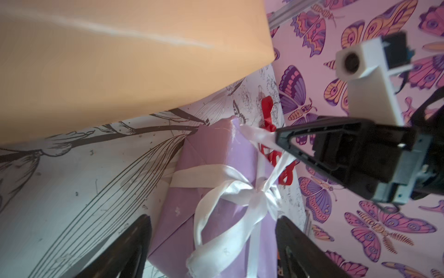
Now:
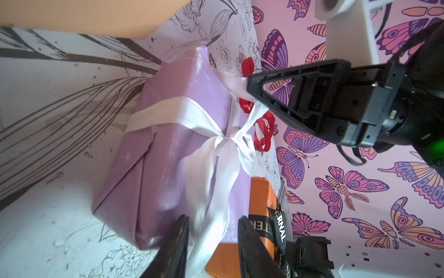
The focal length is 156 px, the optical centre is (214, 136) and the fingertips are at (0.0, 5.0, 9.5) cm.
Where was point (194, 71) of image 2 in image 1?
[230, 141]
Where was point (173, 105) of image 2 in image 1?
[215, 171]
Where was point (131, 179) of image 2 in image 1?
[183, 234]
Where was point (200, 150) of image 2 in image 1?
[237, 207]
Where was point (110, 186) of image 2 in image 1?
[163, 236]
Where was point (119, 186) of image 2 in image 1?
[172, 238]
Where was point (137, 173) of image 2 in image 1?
[189, 230]
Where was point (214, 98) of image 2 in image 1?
[244, 157]
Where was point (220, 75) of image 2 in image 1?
[249, 131]
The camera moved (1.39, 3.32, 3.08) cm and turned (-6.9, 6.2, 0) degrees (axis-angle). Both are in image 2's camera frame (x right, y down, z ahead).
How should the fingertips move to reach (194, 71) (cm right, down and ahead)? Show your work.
Match in image 1: (230, 141)
Lens distortion: small, but non-square pixels can throw off triangulation
Estimated depth ≈ 12.2 cm
Right of the camera ≈ -1.6 cm
Down from the camera ≈ -4.7 cm
From the fingertips = (right, down, depth) − fingertips = (-1.6, -4.7, 12.2) − (0.0, 5.0, 9.5) = (-1.6, -9.7, 2.7) cm
Between the fingers? no
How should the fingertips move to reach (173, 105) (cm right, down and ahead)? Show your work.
Match in image 1: (215, 171)
Lens distortion: small, but non-square pixels can throw off triangulation
Estimated depth ≈ 11.1 cm
Right of the camera = (x − centre x) × depth / focal length = (173 − 214) × 11.1 / 156 = -2.9 cm
Down from the camera = (y − centre y) × depth / focal length = (105 − 136) × 11.1 / 156 = -2.2 cm
From the fingertips = (right, down, depth) − fingertips = (-2.9, -2.2, 11.1) − (0.0, 5.0, 9.5) = (-2.9, -7.2, 1.6) cm
Between the fingers? no
